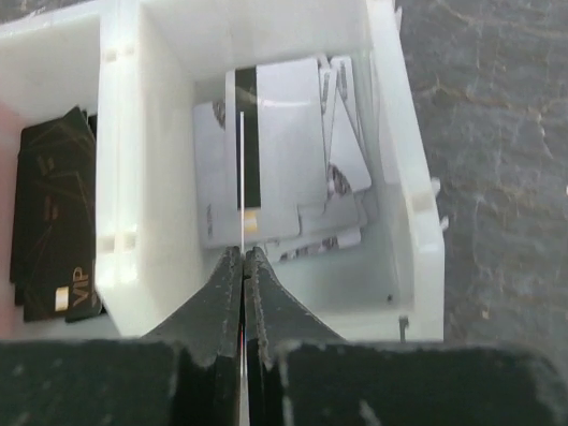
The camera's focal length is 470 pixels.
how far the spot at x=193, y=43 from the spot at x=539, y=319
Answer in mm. ~216mm
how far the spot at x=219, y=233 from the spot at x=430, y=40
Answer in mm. ~161mm
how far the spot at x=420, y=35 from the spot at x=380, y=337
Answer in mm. ~174mm
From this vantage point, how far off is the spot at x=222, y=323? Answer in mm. ~85mm
